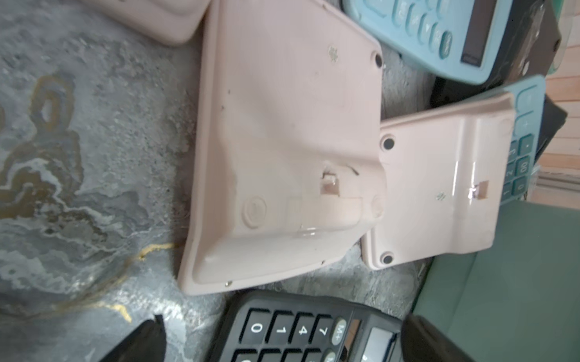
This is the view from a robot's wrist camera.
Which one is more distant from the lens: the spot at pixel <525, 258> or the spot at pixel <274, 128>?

Looks like the spot at pixel <525, 258>.

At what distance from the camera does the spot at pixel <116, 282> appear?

Estimated at 10.4 cm.

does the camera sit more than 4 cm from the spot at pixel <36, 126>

yes

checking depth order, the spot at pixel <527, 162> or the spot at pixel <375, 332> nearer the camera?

It looks like the spot at pixel <375, 332> is nearer.

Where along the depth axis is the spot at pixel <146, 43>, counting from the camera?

Depth: 9.5 cm.

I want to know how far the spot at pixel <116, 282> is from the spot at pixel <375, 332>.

Roughly 18.0 cm.

